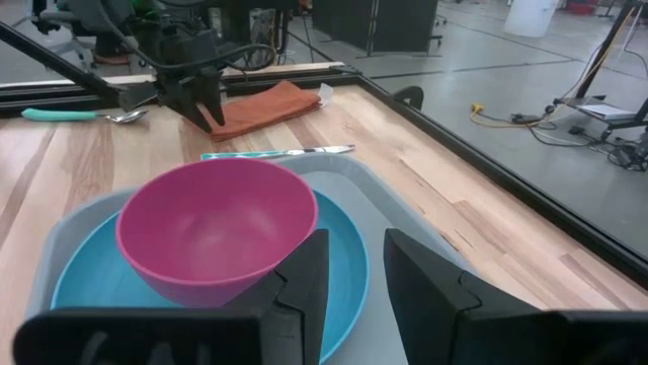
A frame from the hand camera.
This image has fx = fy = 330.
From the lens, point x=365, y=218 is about 0.39 meters away.
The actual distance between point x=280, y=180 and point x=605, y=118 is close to 3.36 meters.
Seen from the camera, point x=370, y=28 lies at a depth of 4.05 meters.
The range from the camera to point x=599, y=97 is 3.06 meters.
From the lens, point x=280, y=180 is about 0.32 meters away.
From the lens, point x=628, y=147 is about 2.47 meters away.
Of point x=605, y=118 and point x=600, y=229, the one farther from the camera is point x=605, y=118.
